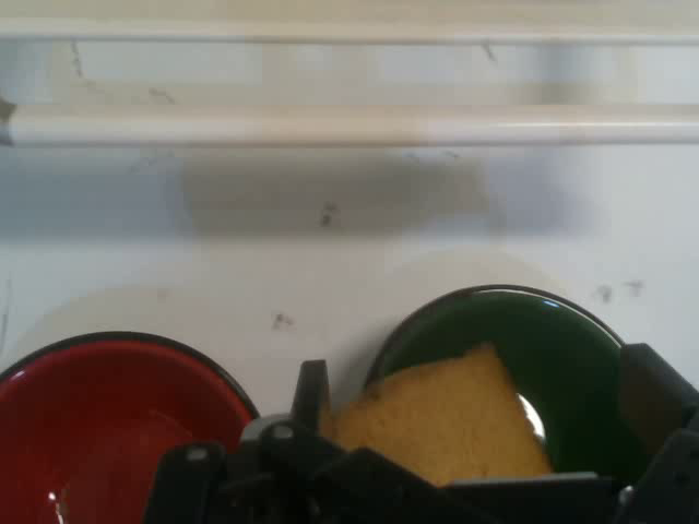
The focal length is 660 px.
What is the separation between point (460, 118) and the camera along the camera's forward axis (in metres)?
0.299

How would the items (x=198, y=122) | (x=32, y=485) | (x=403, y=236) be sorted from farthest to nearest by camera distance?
(x=403, y=236), (x=32, y=485), (x=198, y=122)

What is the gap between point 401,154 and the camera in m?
0.424

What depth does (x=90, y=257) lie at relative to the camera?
0.392 m

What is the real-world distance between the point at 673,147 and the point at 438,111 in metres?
0.220

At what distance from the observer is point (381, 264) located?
15.86 inches

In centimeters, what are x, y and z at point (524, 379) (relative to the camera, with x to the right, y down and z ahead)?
(9.8, 6.7, 37.3)

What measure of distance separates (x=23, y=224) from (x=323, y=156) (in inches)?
7.25

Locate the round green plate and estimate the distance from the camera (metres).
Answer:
[579, 360], 0.353 metres

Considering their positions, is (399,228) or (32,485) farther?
(399,228)

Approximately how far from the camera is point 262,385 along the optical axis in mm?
378

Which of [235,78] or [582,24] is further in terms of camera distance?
[235,78]

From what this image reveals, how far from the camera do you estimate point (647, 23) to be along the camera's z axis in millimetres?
295

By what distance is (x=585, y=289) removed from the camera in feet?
1.333

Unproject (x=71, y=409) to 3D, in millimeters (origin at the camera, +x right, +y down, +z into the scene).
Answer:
(-142, 76, 339)

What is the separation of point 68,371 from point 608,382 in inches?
10.73

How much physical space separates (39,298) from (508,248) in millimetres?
280

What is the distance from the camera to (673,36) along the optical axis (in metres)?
0.291
